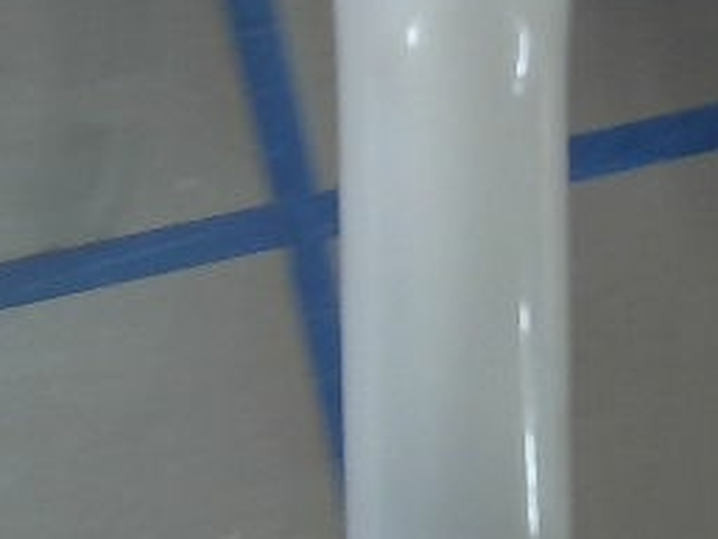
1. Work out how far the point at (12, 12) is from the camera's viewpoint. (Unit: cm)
approximately 23.9 cm
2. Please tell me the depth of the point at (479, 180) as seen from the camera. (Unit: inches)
approximately 5.4 in
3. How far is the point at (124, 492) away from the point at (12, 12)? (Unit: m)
approximately 0.108 m
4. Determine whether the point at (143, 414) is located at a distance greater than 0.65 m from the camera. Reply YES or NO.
NO
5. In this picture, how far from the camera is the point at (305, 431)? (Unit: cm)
approximately 28.1 cm
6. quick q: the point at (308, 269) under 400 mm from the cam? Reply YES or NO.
YES
